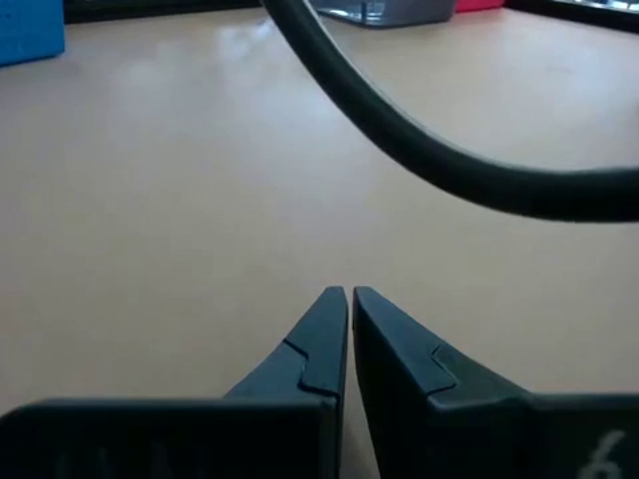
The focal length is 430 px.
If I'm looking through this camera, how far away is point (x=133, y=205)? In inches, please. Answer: Approximately 7.1 inches.
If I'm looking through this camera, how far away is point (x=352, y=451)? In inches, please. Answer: Approximately 3.9 inches.
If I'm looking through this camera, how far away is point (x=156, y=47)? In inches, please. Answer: Approximately 15.0 inches.
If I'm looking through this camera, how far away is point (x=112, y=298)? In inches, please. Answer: Approximately 5.4 inches.
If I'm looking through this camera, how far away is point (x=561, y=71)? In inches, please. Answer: Approximately 13.2 inches.
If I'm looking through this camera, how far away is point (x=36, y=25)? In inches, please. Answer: Approximately 13.0 inches.
